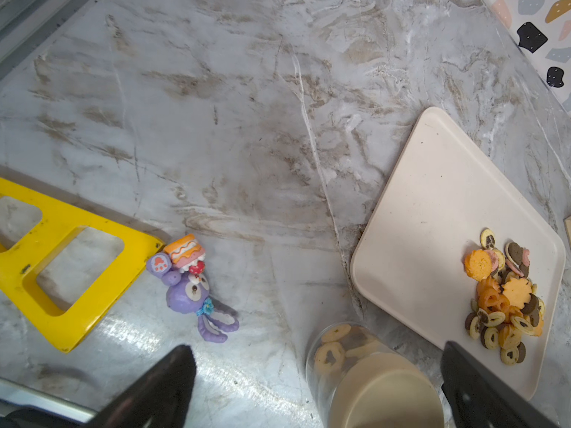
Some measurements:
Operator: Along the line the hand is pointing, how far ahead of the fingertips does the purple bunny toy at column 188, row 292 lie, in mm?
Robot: Estimated 89 mm.
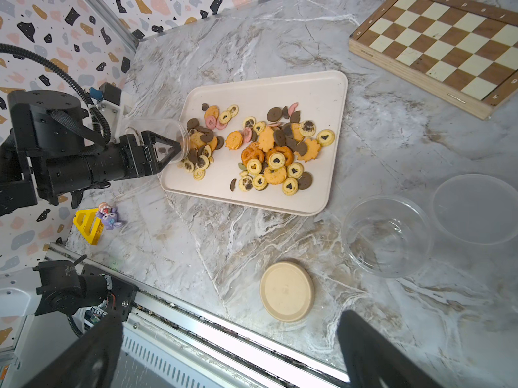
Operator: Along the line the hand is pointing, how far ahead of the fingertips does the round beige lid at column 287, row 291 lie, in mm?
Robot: Estimated 182 mm.
